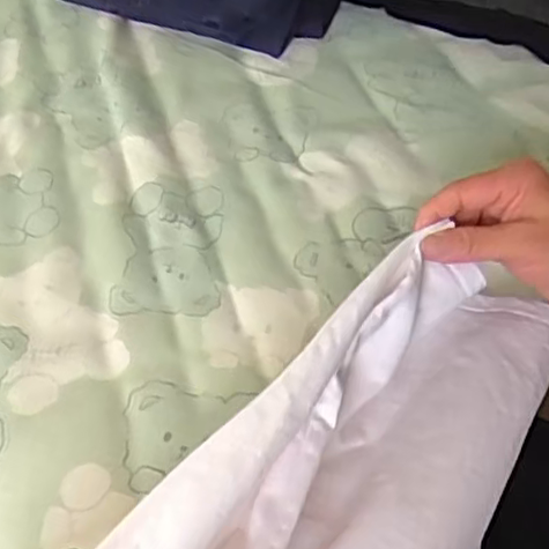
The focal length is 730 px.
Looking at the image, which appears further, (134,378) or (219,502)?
(134,378)

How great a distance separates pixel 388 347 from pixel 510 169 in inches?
5.62

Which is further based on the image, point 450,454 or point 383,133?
point 383,133

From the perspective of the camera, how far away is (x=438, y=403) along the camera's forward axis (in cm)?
49.9

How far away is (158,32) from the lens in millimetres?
817

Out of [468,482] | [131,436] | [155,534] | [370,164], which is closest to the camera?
[155,534]

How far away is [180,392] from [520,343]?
24.3cm

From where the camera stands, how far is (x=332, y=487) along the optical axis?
0.476 m

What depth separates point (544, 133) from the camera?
72.3 cm

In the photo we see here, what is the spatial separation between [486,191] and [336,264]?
0.502 ft

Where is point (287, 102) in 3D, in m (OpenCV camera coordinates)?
(0.013, -0.177, 0.740)

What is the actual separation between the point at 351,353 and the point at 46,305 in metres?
0.252

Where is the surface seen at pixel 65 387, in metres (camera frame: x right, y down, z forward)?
(-0.152, 0.082, 0.525)

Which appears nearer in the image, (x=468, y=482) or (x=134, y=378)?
(x=468, y=482)

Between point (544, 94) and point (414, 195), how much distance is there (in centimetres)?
22.8

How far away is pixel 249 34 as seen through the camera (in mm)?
791

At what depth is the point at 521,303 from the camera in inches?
21.73

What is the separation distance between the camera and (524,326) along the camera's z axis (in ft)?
1.764

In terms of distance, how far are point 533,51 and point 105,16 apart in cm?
49.0

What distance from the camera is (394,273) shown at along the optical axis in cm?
47.3

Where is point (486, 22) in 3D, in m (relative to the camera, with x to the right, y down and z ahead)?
(0.232, -0.277, 0.800)

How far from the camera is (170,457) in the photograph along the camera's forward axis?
492 millimetres

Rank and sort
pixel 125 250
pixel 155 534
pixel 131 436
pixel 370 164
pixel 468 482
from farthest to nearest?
pixel 370 164 → pixel 125 250 → pixel 131 436 → pixel 468 482 → pixel 155 534
